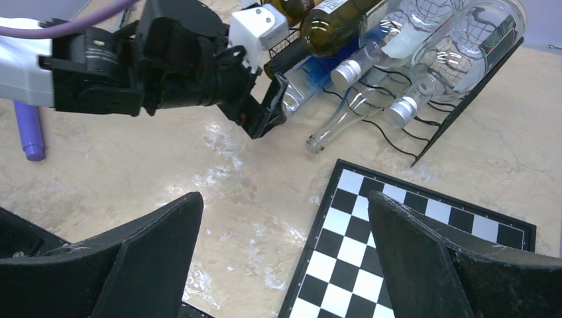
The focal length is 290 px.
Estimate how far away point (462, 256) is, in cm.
7.4
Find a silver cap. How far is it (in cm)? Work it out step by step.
Location: (401, 112)
Edges: (389, 123), (413, 100)
Size in the image = sqrt((413 - 389)^2 + (123 - 100)^2) = 33 px
Physical size ≈ 4.1 cm
Distance = focal length * physical size / size in the image = 290 * 4.1 / 33 = 36.0 cm
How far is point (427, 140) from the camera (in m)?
0.521
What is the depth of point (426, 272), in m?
0.091
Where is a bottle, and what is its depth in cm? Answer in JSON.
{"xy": [476, 36], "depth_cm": 37.0}
